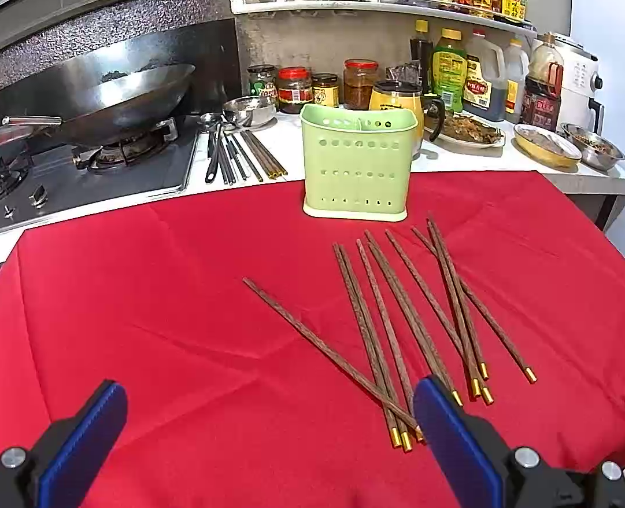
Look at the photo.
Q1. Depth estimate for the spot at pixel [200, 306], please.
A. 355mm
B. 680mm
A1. A

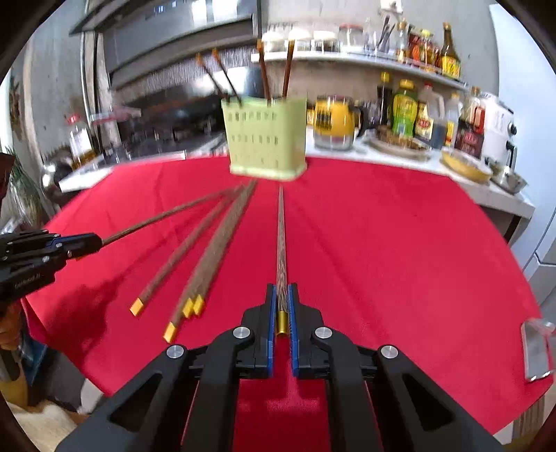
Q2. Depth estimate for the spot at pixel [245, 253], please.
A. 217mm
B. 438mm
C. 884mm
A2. A

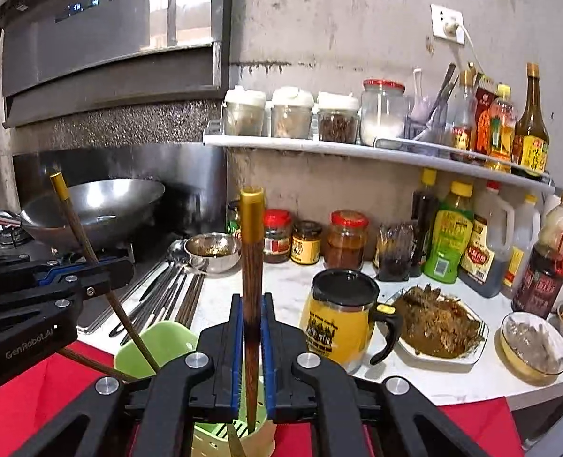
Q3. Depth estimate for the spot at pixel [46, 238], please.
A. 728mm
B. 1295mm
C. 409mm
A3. C

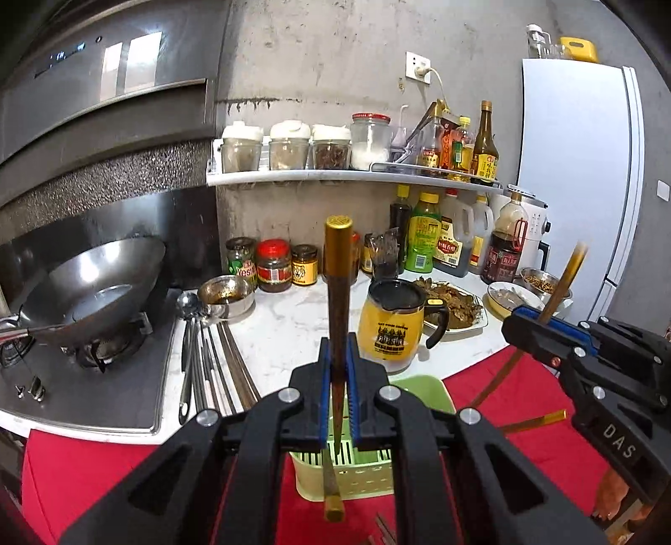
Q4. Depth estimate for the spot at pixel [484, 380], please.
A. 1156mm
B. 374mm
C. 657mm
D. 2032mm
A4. B

